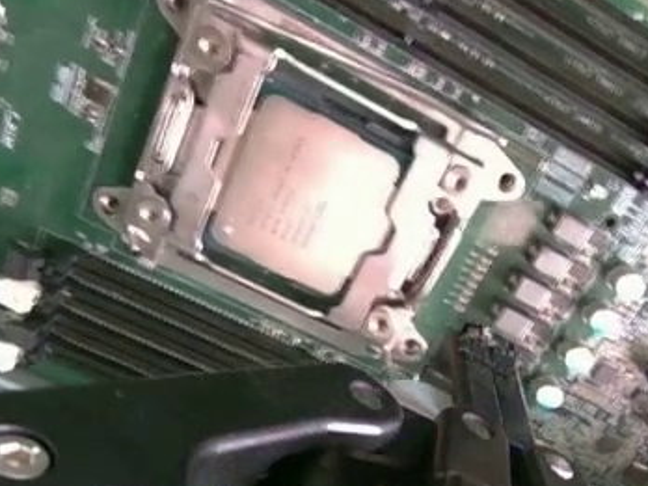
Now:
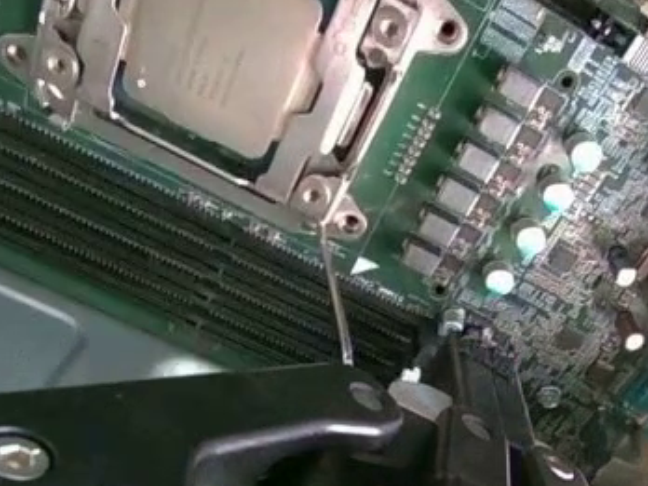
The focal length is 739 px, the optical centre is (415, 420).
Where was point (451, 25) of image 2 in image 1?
[510, 177]
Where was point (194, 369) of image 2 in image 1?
hidden
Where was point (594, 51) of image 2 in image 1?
[635, 197]
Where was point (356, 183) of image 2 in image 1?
[419, 312]
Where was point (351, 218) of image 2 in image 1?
[411, 341]
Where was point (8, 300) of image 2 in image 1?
hidden
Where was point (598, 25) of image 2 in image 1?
[640, 176]
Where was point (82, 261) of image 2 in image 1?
hidden
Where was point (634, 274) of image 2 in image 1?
out of view
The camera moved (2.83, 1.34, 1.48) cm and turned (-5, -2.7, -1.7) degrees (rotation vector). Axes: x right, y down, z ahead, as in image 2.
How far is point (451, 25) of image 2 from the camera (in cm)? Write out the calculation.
In image 1: (510, 177)
Lens distortion: small
With the camera's turn undone = (510, 177) rotated by (5, 2.7, 1.7) degrees = (558, 105)
Disparity in x = 558 - 451 = 107 px
Pixels from centre = 558 - 415 = 143 px
Depth = (focal length · move right - pixels from centre · move ahead) / disparity = (739 · 2.83 - 143 · 1.48) / 107 = (2091.37 - 211.64) / 107 = 1879.73 / 107 = 17.6 cm
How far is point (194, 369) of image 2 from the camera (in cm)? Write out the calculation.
In image 1: hidden, so can't triangulate
Depth ≈ 23.5 cm
